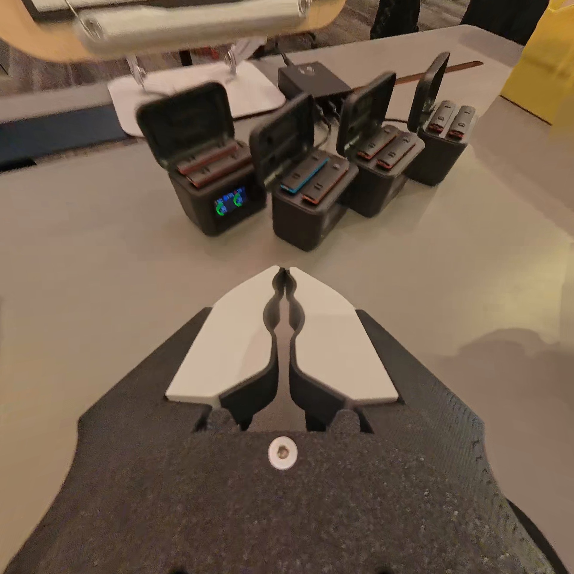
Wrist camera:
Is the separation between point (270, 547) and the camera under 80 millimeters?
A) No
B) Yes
B)
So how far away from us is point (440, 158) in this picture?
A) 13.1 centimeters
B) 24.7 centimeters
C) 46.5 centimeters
B)
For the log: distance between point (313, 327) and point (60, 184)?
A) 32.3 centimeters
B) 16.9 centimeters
A)
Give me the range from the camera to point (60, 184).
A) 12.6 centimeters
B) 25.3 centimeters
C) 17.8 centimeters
B)
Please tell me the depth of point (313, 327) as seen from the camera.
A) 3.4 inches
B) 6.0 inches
A)
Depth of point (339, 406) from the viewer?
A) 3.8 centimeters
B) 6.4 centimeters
B)
